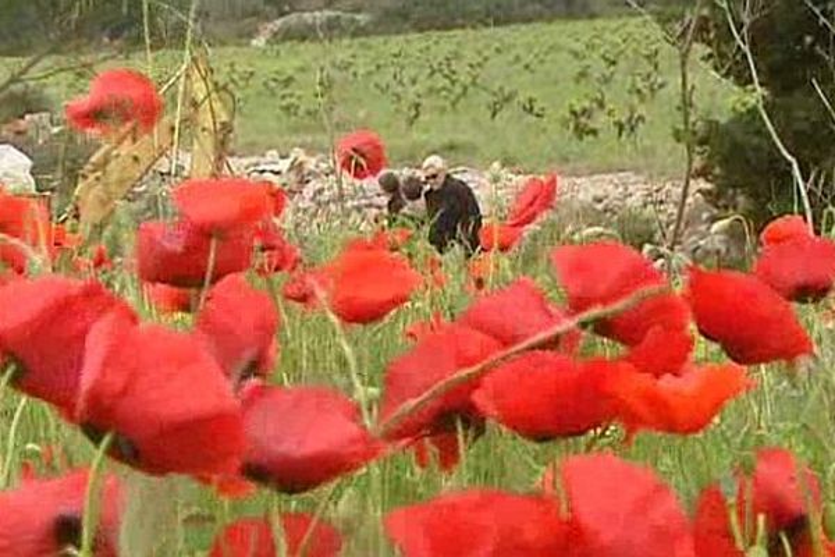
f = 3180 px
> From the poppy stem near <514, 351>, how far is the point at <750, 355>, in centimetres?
13.7 centimetres
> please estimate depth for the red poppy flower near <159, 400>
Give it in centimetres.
117.1 centimetres
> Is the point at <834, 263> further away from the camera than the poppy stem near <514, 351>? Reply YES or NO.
YES
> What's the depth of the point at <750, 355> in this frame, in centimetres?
129.7 centimetres
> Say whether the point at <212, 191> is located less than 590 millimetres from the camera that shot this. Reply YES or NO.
NO
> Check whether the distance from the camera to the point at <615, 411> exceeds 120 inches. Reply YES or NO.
NO
